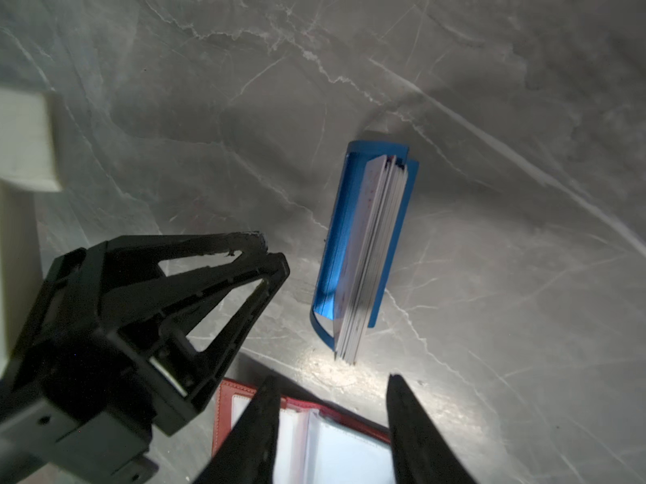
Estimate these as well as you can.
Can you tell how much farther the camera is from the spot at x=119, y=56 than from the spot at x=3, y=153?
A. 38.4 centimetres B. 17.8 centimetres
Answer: B. 17.8 centimetres
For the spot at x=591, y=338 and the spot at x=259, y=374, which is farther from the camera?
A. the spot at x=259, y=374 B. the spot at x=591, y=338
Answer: A. the spot at x=259, y=374
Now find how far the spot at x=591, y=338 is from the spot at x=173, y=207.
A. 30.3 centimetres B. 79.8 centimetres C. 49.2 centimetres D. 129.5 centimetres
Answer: A. 30.3 centimetres
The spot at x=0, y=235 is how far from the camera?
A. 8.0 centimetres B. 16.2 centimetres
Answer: A. 8.0 centimetres
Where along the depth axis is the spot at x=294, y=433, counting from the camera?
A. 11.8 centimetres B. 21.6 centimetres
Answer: B. 21.6 centimetres
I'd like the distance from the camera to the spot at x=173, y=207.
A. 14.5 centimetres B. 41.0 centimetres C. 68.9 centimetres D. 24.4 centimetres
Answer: D. 24.4 centimetres
